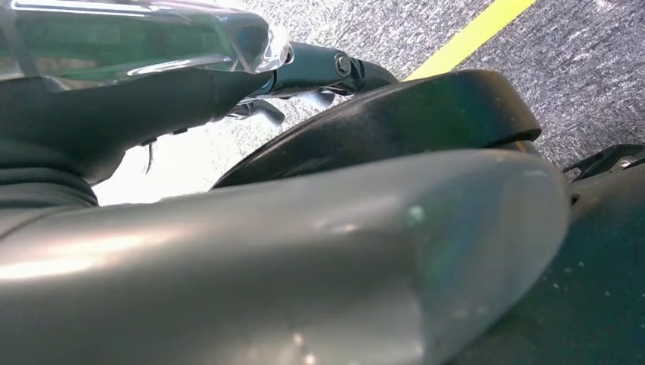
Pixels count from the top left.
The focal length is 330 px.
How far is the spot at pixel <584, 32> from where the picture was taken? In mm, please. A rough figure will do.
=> 179 mm
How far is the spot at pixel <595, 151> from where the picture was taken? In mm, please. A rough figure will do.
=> 181 mm
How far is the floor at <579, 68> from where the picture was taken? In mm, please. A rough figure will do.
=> 182 mm
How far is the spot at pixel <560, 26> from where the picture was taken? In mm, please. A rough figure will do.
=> 185 mm
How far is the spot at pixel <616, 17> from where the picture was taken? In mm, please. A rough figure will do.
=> 171 mm
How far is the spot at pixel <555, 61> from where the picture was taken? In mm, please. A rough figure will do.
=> 189 mm
